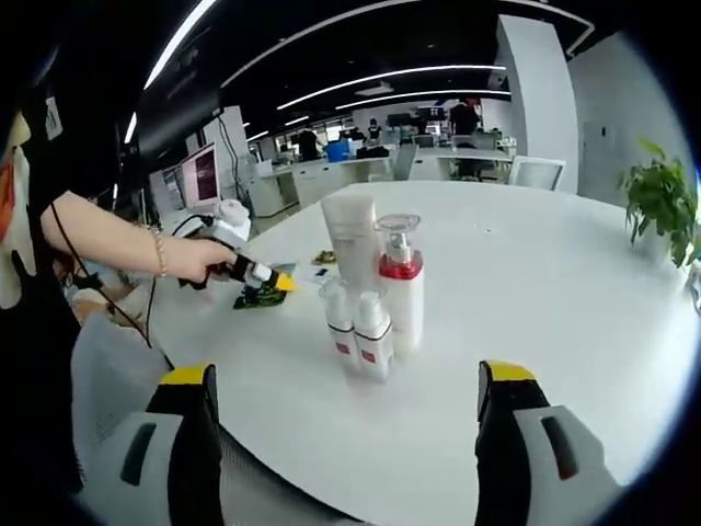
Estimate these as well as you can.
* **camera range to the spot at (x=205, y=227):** 33 centimetres
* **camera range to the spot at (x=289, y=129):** 492 centimetres
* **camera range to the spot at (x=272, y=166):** 391 centimetres
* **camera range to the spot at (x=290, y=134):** 491 centimetres
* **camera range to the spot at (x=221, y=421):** 21 centimetres
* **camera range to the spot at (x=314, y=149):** 440 centimetres
